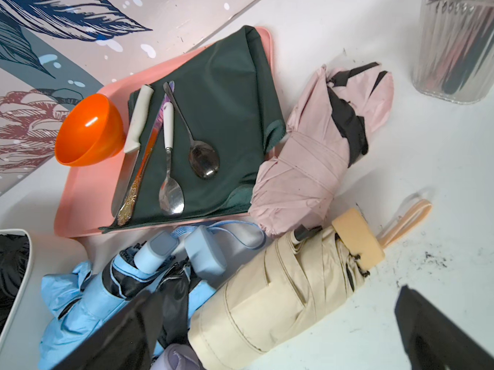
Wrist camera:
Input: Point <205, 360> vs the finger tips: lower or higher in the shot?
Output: In the shot, point <205, 360> appears lower than the finger tips.
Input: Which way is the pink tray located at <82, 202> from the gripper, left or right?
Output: The pink tray located at <82, 202>? left.
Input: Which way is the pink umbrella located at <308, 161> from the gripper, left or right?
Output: The pink umbrella located at <308, 161>? right.
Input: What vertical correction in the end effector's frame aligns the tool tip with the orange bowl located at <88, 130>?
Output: The up/down offset of the orange bowl located at <88, 130> from the tool axis, in gripper coordinates, is 5.0 centimetres down.
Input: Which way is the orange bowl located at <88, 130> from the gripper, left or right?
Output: The orange bowl located at <88, 130>? left.
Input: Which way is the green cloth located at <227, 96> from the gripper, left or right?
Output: The green cloth located at <227, 96>? left.
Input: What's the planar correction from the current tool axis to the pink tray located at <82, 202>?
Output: To center the pink tray located at <82, 202> on the tool axis, the gripper moves 31.8 centimetres left and 14.7 centimetres down.
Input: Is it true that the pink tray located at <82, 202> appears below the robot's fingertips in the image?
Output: No.
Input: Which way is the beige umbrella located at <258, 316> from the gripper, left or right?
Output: The beige umbrella located at <258, 316>? left.
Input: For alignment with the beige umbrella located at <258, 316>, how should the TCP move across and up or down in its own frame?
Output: The gripper should go 1.4 centimetres left and 9.8 centimetres down.
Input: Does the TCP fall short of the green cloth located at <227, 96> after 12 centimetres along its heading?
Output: yes
